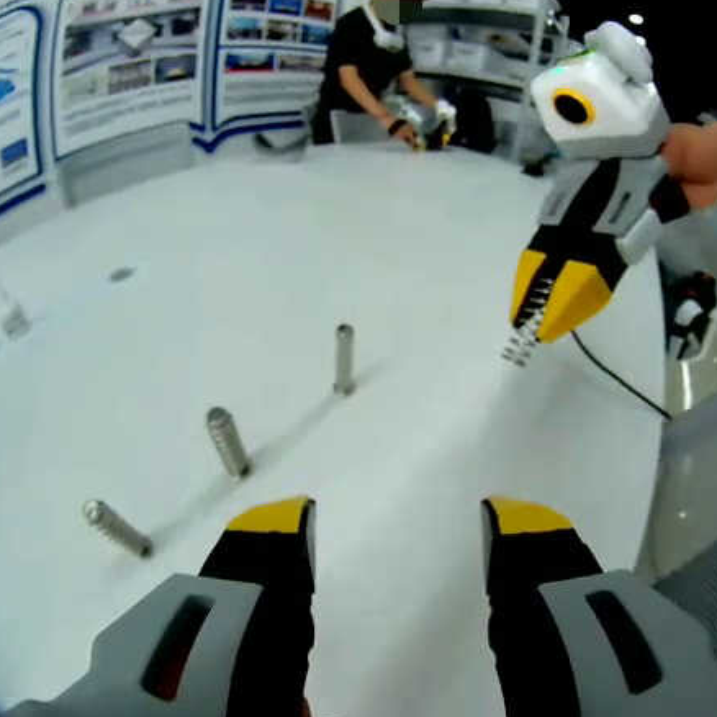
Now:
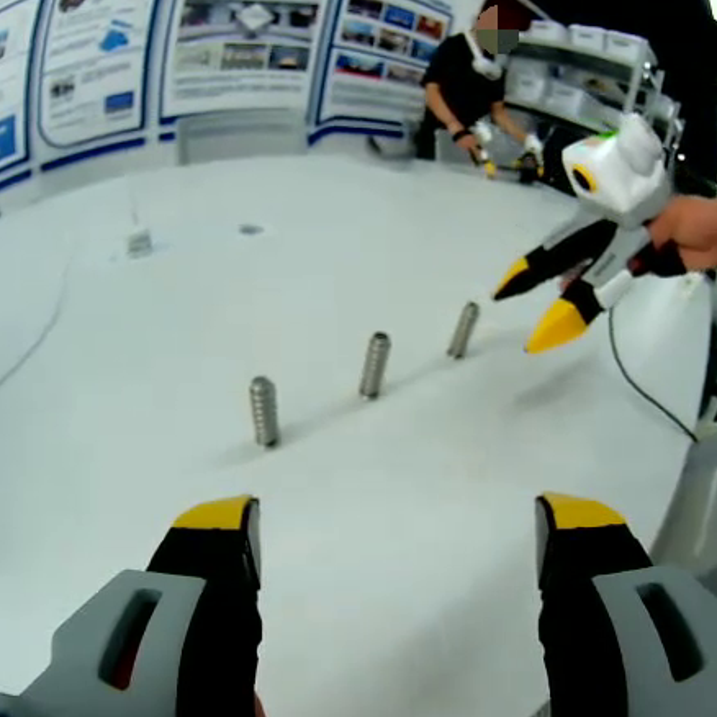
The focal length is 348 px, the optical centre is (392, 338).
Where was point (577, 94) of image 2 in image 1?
[479, 51]
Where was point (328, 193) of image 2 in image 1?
[210, 208]
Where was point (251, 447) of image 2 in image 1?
[132, 562]
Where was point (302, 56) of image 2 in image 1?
[189, 64]
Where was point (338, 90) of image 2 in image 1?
[230, 91]
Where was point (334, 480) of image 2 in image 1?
hidden
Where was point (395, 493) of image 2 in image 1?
hidden
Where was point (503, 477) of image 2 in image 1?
[427, 548]
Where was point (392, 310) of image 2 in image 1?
[269, 344]
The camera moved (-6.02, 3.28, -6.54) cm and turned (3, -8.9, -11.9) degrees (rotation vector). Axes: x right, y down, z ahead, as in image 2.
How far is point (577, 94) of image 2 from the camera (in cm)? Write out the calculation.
In image 1: (479, 51)
Lens distortion: too large to triangulate
Depth ≈ 173.6 cm
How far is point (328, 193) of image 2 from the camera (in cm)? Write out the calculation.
In image 1: (210, 208)
Lens distortion: too large to triangulate
Depth ≈ 66.0 cm
